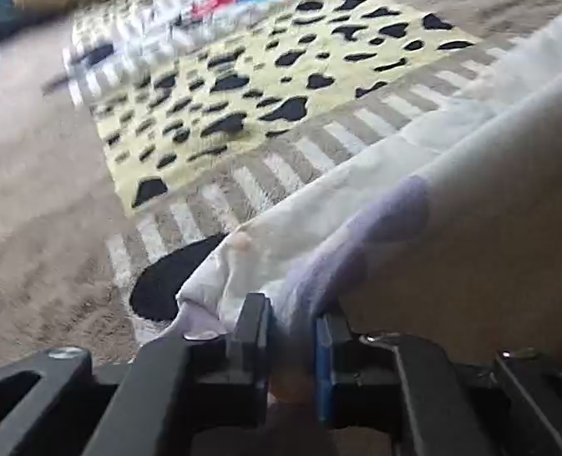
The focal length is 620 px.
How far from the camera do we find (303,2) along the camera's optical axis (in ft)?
2.162

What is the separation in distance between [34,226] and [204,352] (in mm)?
404

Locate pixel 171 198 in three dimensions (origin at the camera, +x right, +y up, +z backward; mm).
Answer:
(-75, 20, -423)

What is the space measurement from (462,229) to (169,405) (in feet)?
0.322

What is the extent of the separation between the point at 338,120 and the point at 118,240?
17.0 cm

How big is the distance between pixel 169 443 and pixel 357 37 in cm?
49.7

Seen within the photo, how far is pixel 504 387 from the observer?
0.295 ft

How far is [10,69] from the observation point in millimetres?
941

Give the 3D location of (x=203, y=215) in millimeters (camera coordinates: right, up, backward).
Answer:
(-49, 8, -392)

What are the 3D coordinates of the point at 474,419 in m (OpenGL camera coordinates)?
(0.025, -0.026, -0.077)

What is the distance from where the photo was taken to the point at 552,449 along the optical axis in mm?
72

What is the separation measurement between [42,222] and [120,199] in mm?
75

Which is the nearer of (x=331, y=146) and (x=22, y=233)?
(x=331, y=146)

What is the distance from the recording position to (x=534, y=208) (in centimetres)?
16.1

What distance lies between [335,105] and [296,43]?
5.93 inches

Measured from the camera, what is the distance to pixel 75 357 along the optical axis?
9.4cm

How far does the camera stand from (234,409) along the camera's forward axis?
102 millimetres

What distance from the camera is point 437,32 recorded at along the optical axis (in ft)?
1.579

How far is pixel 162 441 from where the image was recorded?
0.073 meters
